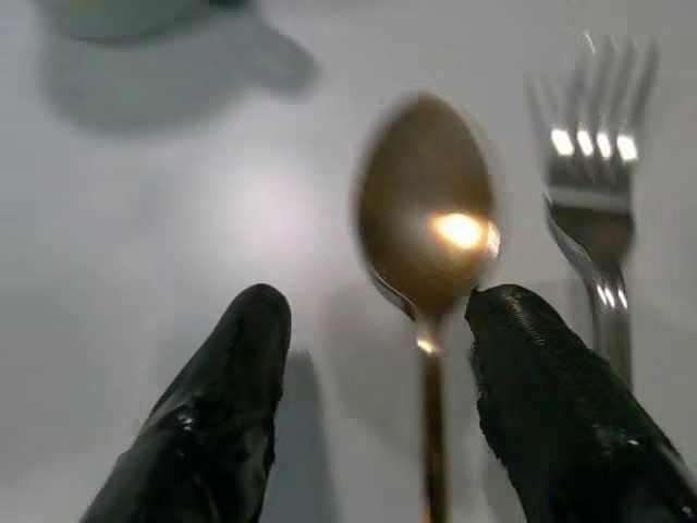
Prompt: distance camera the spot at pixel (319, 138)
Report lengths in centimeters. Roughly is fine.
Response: About 13 centimeters.

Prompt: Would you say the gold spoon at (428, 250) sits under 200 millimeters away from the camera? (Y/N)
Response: Y.

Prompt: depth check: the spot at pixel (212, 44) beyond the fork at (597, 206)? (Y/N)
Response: Y.

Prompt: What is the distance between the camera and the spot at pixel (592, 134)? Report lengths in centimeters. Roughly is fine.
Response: About 13 centimeters.

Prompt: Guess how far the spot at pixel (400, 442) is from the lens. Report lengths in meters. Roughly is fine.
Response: About 0.10 meters.

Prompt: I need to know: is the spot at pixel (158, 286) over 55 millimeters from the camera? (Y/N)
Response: Y.

